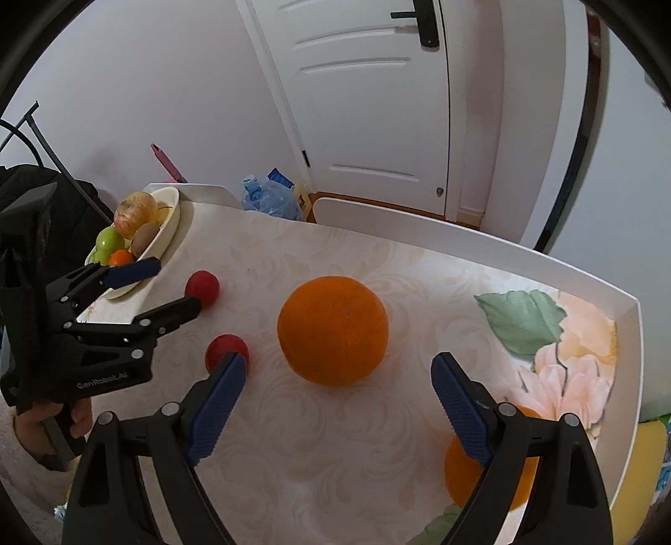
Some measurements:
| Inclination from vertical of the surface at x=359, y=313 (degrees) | 61 |
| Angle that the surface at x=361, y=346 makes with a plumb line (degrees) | 46 |
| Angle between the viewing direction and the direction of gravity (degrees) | 38 |
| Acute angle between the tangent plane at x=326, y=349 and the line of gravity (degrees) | 59 |
